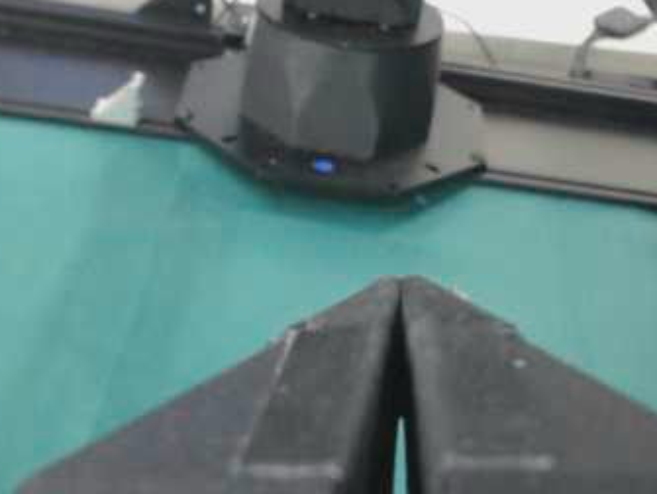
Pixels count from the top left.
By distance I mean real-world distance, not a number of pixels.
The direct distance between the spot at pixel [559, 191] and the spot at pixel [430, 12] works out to 13.1 cm.
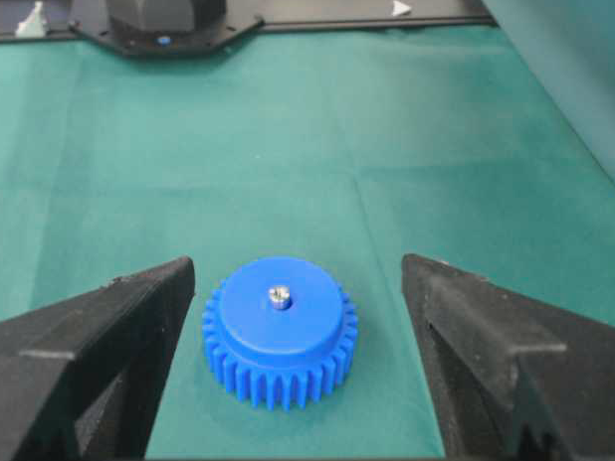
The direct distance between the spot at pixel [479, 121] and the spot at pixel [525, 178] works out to 7.6 cm.
